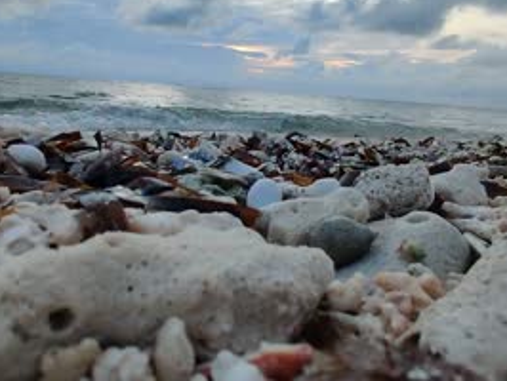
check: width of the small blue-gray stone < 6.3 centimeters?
Yes
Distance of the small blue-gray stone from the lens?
42.1 centimeters
